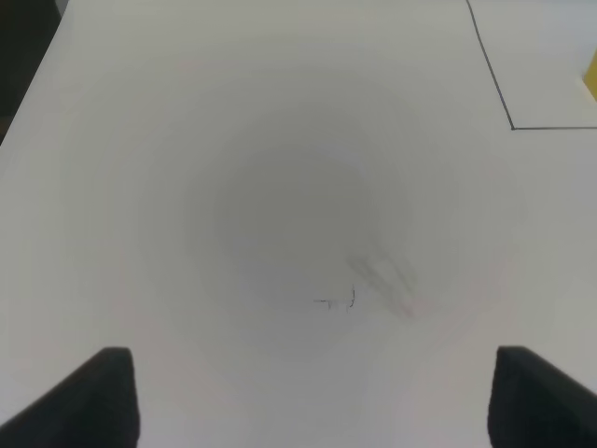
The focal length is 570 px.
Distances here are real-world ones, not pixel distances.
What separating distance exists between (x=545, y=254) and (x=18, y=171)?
1.420 feet

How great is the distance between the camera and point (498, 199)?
461 millimetres

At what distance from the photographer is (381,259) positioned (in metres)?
0.427

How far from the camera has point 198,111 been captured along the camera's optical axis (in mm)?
532

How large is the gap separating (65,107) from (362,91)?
11.06 inches

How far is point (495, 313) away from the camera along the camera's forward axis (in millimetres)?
398

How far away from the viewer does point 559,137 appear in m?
0.503

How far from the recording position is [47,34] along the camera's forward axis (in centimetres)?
60.8

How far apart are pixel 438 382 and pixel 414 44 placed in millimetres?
363

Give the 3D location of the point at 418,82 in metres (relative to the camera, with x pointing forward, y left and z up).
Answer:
(0.552, -0.117, 0.134)

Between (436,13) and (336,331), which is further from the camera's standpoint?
(436,13)

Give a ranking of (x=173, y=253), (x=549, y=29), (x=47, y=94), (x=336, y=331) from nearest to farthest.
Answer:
(x=336, y=331) < (x=173, y=253) < (x=47, y=94) < (x=549, y=29)

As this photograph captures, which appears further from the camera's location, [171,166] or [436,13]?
[436,13]

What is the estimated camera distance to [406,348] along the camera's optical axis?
383 millimetres

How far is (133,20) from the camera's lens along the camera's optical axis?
625 mm

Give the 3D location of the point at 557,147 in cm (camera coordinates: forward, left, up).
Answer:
(49.6, -22.5, 6.4)

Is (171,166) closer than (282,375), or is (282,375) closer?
(282,375)

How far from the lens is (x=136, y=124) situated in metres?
0.522

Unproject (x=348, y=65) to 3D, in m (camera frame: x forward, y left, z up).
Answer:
(0.570, -0.051, 0.155)

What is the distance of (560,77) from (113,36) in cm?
45.5

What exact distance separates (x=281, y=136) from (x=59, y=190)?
0.633ft

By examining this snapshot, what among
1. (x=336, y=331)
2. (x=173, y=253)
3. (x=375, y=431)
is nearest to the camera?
(x=375, y=431)

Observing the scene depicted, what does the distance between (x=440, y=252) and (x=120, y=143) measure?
292 mm
